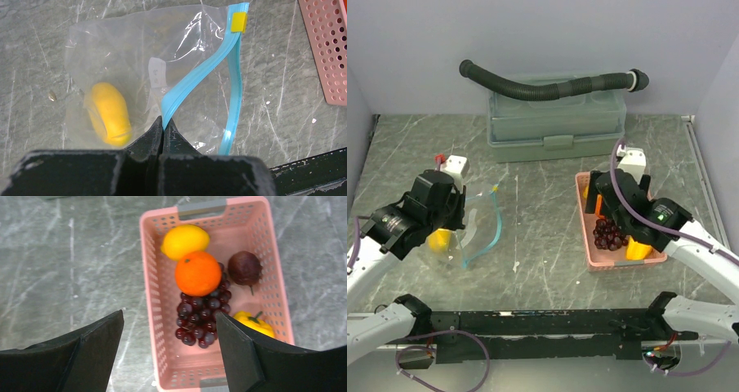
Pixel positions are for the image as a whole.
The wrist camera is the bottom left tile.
[INFO] the dark round fruit seen at (245, 268) grasp width: 0.059 m.
